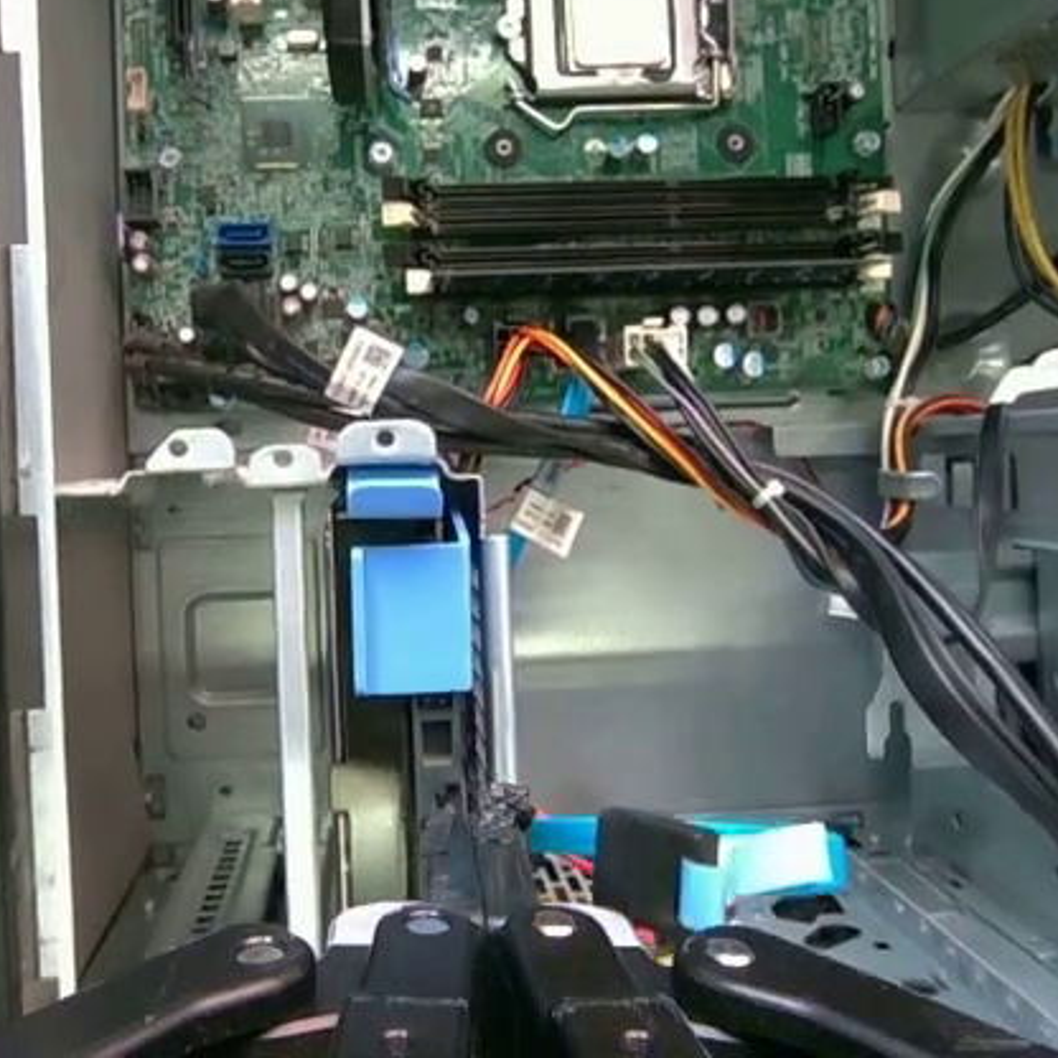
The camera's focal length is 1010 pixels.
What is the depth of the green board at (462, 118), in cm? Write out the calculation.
Actual size: about 24.5 cm
Edge pixels: (123, 118), (883, 118)
Size in pixels = 883 - 123 = 760 px
Depth = focal length * actual size / size in pixels = 1010 * 24.5 / 760 = 32.6 cm
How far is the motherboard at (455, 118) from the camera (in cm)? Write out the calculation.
Actual size: about 24.6 cm
Edge pixels: (123, 118), (886, 118)
Size in pixels = 886 - 123 = 763 px
Depth = focal length * actual size / size in pixels = 1010 * 24.6 / 763 = 32.6 cm
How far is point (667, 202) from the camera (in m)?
0.32
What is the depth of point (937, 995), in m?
0.24
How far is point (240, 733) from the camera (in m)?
0.33
